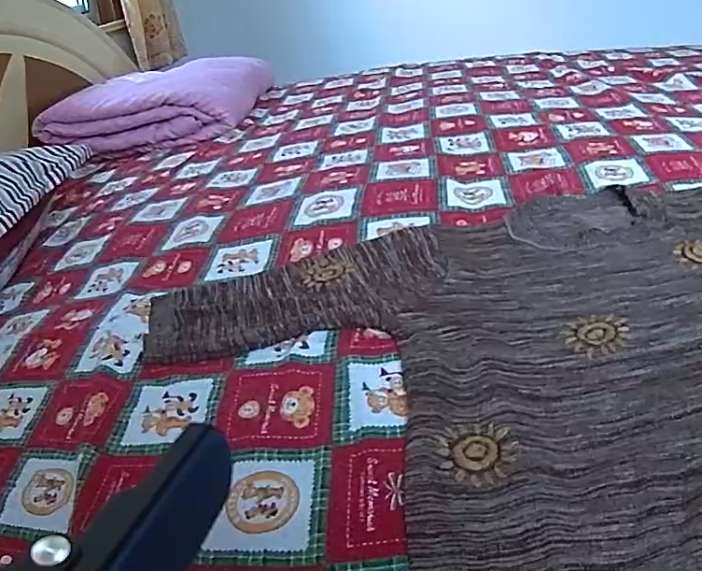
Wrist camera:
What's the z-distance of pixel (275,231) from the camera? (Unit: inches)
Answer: 27.9 inches.
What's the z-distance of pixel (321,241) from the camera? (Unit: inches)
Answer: 26.2 inches.
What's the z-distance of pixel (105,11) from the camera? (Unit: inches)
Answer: 66.1 inches.
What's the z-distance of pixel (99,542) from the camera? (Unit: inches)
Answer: 3.0 inches.
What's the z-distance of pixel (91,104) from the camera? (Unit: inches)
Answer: 47.2 inches.
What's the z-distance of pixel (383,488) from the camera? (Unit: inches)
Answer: 13.8 inches.
